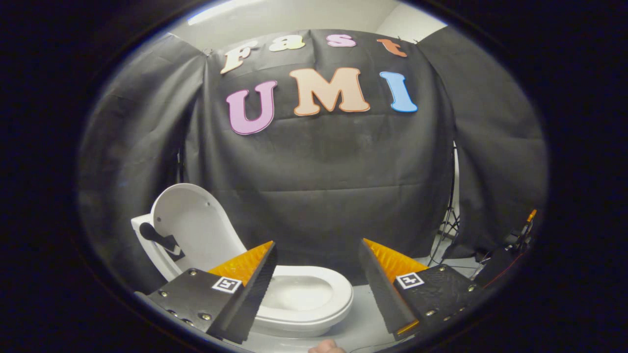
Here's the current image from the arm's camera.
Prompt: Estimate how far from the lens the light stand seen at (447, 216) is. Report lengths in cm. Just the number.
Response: 76.5

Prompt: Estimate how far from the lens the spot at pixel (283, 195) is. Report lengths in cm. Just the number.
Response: 75.8

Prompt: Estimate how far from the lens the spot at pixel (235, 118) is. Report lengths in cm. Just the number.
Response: 76.9

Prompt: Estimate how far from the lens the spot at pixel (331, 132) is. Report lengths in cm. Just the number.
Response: 71.0

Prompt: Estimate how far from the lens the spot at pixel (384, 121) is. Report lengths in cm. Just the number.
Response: 68.2

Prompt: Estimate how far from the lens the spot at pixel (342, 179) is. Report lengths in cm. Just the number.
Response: 71.9

